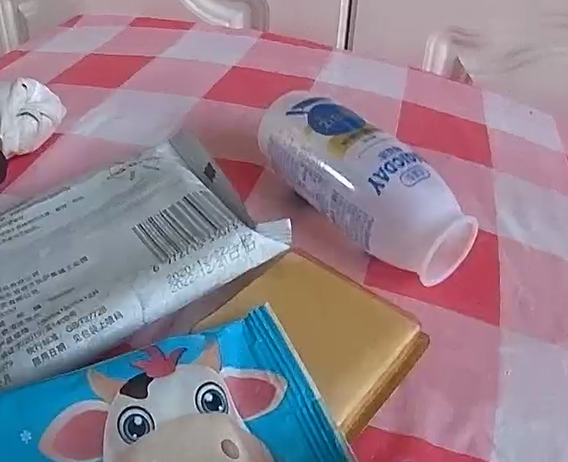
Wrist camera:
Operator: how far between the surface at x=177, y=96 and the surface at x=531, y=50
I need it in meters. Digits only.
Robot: 0.258
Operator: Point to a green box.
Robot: can't see any green box
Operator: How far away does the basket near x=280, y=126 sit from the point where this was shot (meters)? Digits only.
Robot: can't see any basket
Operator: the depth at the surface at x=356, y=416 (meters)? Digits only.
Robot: 0.143
